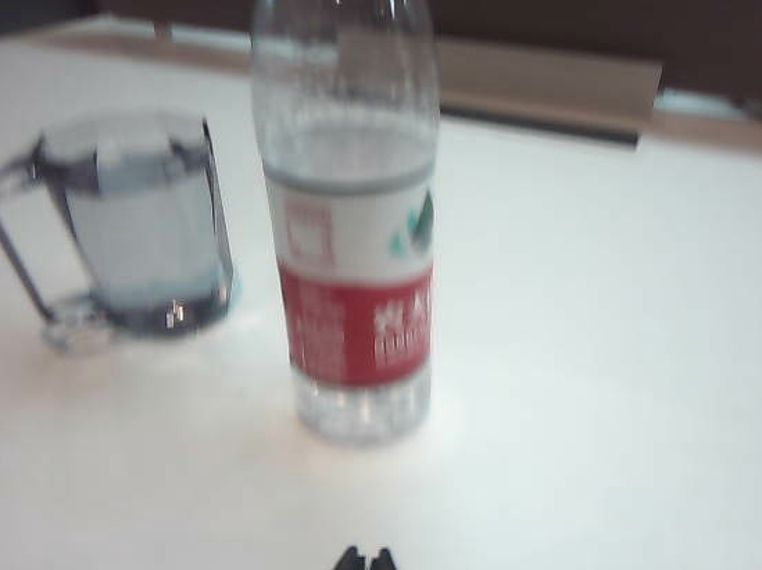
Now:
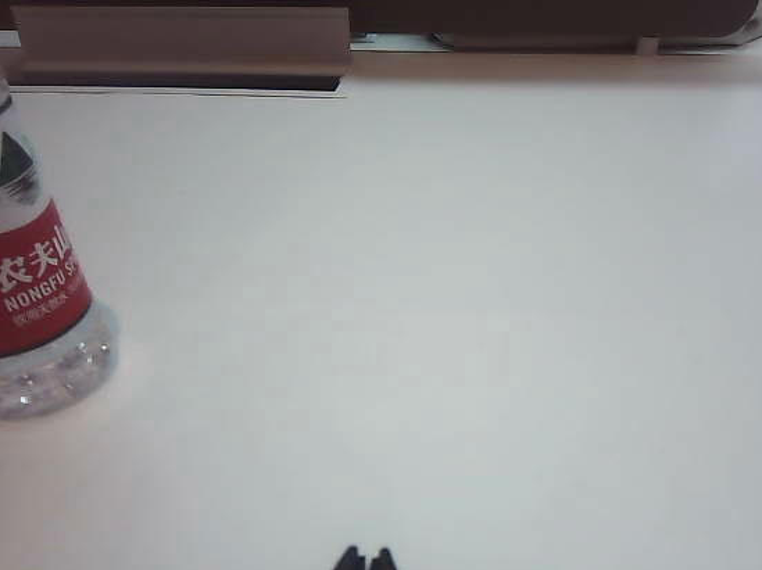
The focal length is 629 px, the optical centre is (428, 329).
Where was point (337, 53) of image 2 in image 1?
[641, 108]
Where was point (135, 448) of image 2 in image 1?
[444, 511]
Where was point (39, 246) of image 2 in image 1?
[418, 300]
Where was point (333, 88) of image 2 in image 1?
[633, 144]
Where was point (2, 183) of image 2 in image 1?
[413, 237]
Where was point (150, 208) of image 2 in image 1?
[452, 244]
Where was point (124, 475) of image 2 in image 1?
[434, 539]
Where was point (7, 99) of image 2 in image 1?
[435, 155]
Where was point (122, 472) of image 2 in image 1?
[433, 535]
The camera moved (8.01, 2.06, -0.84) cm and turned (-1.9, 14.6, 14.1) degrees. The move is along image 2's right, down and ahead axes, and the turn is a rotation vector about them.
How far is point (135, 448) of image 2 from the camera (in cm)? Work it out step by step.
In image 1: (444, 511)
Lens distortion: small
With the camera's turn undone = (444, 511) rotated by (1.9, -14.6, -14.1) degrees = (326, 502)
Parallax in x = 326 - 135 = 191 px
Pixels from centre = 326 - 428 = -102 px
Depth = (focal length * move right - pixels from centre * move ahead) / parallax = (629 * 8.01 - (-102) * (-0.84)) / 191 = (5038.29 - 85.68) / 191 = 4952.61 / 191 = 25.9 cm
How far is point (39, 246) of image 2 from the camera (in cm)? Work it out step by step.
In image 1: (418, 300)
Lens distortion: small
With the camera's turn undone = (418, 300) rotated by (1.9, -14.6, -14.1) degrees = (245, 301)
Parallax in x = 245 - 39 = 206 px
Pixels from centre = 245 - 428 = -183 px
Depth = (focal length * move right - pixels from centre * move ahead) / parallax = (629 * 8.01 - (-183) * (-0.84)) / 206 = (5038.29 - 153.72) / 206 = 4884.57 / 206 = 23.7 cm
